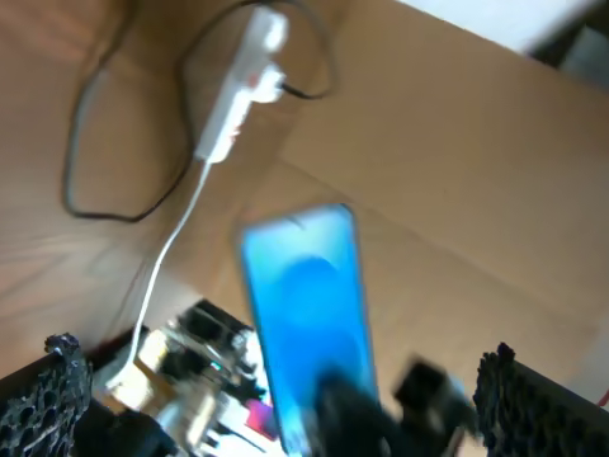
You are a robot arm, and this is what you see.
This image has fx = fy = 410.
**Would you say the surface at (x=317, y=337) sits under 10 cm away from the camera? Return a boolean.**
False

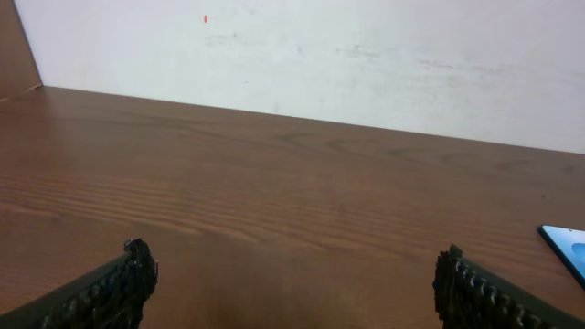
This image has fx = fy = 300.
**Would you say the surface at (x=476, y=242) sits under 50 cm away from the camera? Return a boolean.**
True

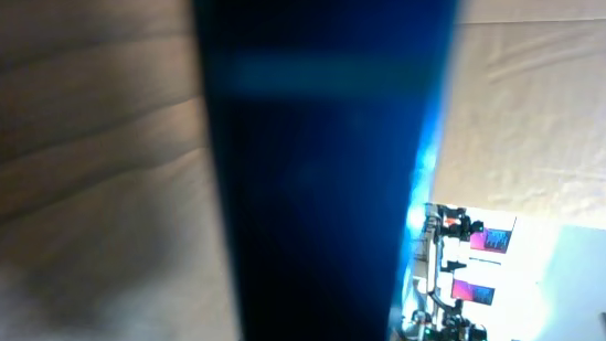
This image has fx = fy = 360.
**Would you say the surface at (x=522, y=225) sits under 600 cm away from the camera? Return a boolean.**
True

